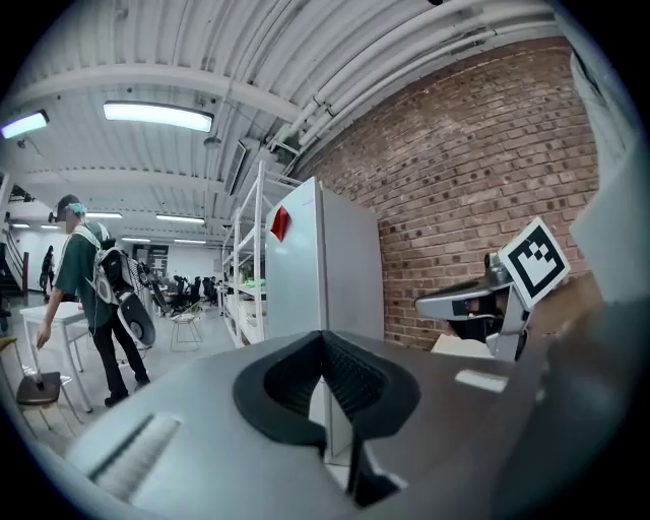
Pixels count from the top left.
distance camera to pixel (186, 212)	324.6 centimetres
depth of pixel (444, 331)	66.1 centimetres
point-to-point distance pixel (186, 212)–pixel (444, 331)	528.0 centimetres
pixel (414, 131) / pixel (252, 133) distance	192.5 centimetres
